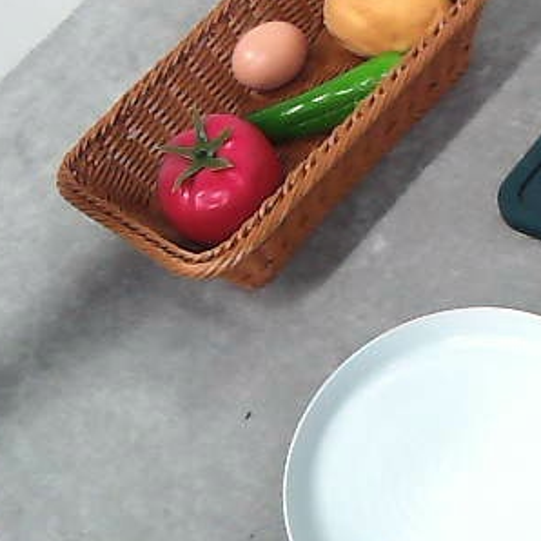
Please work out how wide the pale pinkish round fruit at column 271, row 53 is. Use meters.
0.053 m.
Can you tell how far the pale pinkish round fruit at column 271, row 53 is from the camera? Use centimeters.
57.5 cm.
